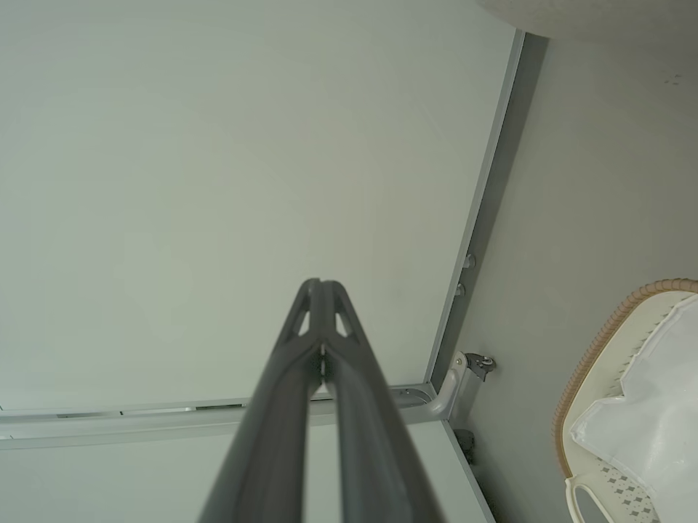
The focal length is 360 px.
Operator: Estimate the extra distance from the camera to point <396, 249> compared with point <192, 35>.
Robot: approximately 10.6 in
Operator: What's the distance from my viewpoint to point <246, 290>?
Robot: approximately 30.5 in
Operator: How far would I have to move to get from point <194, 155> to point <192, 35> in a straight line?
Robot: approximately 7.4 in
